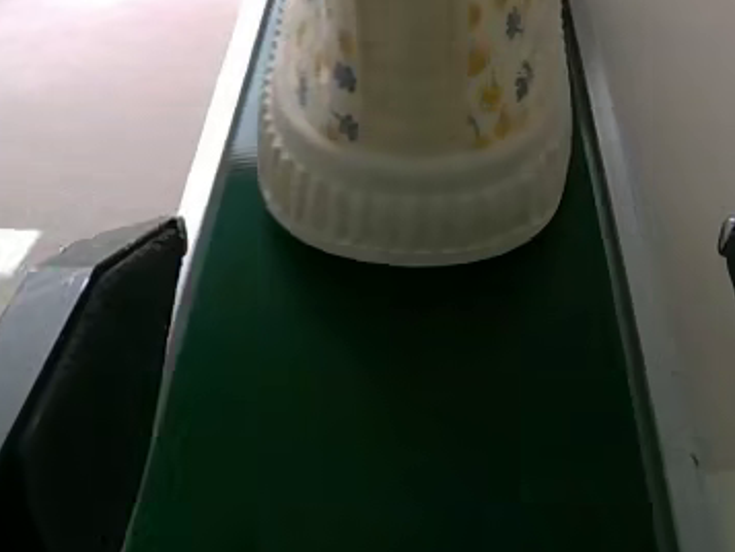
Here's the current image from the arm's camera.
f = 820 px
How far does pixel column 138, row 250 lie from the point of view of this shot?
(A) 0.06 m
(B) 0.14 m
(C) 0.09 m
(C)
Roughly how much farther back than pixel column 5, row 410 is pixel column 62, row 207?
(A) 0.17 m
(B) 0.26 m
(A)
How far is pixel column 64, row 441 from where the picture was taken?
(A) 0.37 m
(B) 0.21 m
(C) 0.12 m
(D) 0.07 m
(D)
